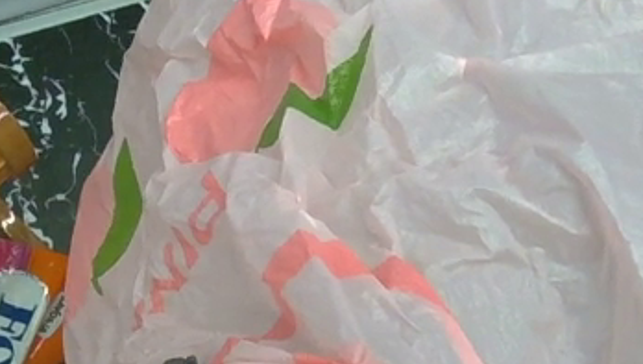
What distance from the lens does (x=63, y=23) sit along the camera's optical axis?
64.4 cm

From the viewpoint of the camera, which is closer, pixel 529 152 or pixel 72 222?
pixel 529 152

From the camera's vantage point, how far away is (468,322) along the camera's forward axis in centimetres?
13.2

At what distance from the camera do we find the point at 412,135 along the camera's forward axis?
0.487 feet

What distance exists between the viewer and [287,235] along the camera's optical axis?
0.136 meters

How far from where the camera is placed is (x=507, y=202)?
145mm

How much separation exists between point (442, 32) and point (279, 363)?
7.4cm

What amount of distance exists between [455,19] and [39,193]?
1.551 feet

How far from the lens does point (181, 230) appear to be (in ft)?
0.492

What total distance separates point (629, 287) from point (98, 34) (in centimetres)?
57.2

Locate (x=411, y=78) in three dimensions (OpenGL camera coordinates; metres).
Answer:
(0.016, 0.019, -0.154)

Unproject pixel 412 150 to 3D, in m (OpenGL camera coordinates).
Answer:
(0.016, 0.005, -0.147)

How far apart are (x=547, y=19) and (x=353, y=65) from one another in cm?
4.0

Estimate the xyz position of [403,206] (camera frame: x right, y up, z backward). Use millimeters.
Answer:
(14, -4, -141)

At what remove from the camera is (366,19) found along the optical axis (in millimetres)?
161

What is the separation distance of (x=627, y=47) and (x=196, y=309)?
0.097 metres

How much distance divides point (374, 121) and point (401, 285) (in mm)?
32

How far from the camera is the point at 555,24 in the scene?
16.7cm

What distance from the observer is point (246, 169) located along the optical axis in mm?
148

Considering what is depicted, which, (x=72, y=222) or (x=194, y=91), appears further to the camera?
(x=72, y=222)
